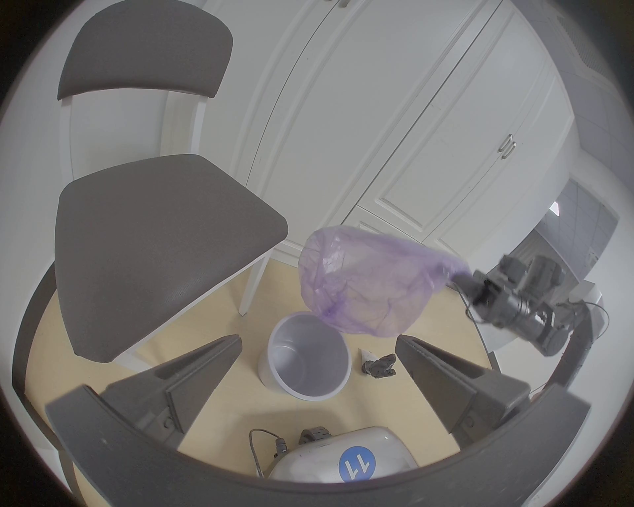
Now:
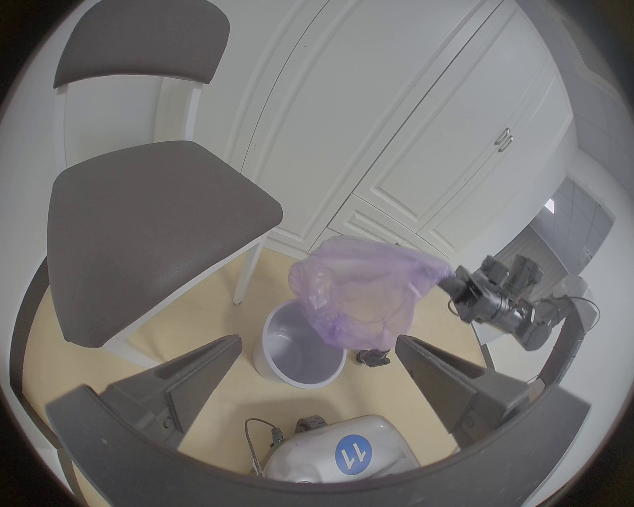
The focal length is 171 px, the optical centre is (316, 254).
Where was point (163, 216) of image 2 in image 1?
[171, 232]
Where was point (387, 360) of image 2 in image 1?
[393, 372]
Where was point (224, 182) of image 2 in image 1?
[230, 197]
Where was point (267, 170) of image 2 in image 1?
[273, 183]
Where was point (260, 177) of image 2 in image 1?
[265, 189]
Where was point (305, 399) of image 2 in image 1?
[309, 410]
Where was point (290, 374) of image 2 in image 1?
[294, 385]
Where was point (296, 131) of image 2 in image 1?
[300, 145]
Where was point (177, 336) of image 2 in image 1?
[183, 346]
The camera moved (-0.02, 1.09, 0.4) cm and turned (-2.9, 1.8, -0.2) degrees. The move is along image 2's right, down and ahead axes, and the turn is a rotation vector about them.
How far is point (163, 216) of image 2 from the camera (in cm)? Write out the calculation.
In image 1: (171, 232)
Lens distortion: too large to triangulate
Depth by eye ≈ 18.1 cm
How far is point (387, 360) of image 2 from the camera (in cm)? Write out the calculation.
In image 1: (393, 372)
Lens distortion: too large to triangulate
Depth by eye ≈ 57.8 cm
